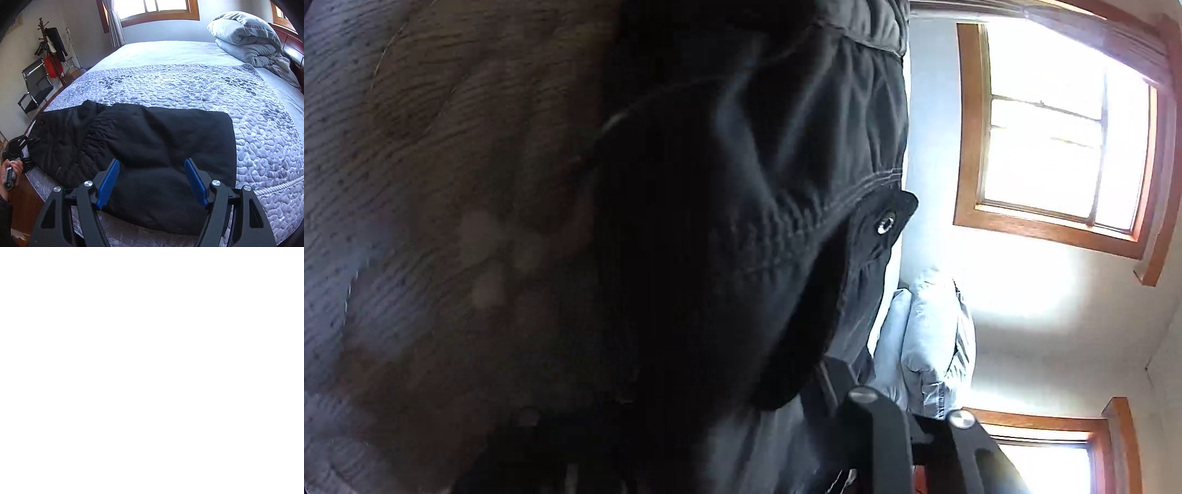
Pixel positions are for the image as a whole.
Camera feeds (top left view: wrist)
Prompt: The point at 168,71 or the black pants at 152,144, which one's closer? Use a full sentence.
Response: Of the point at 168,71 and the black pants at 152,144, the one nearer the lens is the black pants at 152,144.

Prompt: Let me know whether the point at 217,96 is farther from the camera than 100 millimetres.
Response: yes

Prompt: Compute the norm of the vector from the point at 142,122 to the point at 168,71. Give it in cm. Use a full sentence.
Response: The straight-line distance between the point at 142,122 and the point at 168,71 is 41.4 centimetres.

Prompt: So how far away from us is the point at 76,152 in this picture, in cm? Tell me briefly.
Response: The point at 76,152 sits 22.3 centimetres from the camera.

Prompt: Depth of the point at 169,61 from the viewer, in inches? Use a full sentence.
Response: In this image, the depth of the point at 169,61 is roughly 25.3 inches.

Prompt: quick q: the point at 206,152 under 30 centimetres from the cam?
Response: yes

